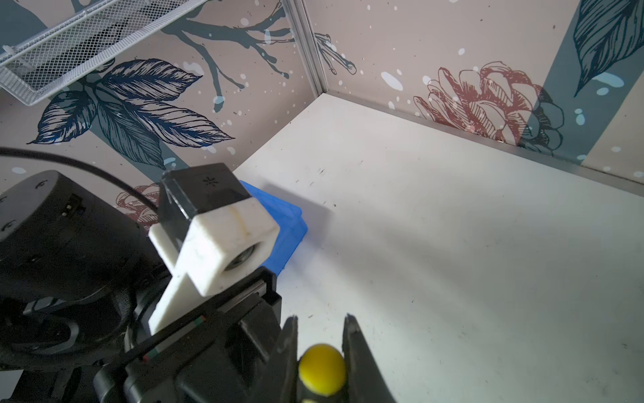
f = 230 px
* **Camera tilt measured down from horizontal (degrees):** 49
